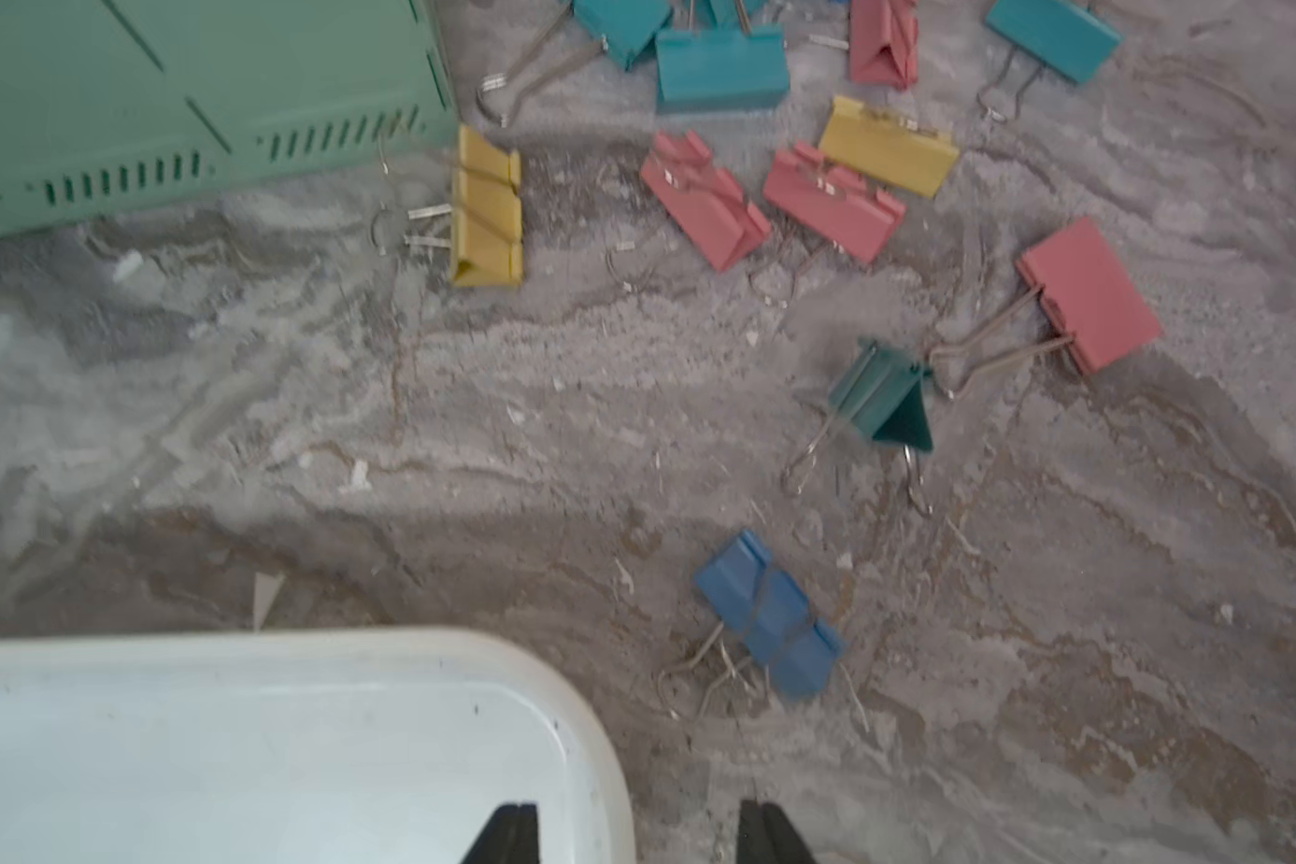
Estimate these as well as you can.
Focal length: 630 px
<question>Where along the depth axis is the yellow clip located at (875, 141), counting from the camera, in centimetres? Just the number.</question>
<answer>24.7</answer>
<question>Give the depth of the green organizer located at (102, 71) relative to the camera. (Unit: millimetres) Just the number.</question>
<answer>192</answer>
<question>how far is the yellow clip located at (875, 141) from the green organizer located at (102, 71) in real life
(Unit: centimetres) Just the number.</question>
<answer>26.3</answer>
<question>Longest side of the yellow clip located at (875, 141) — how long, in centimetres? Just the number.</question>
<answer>5.1</answer>
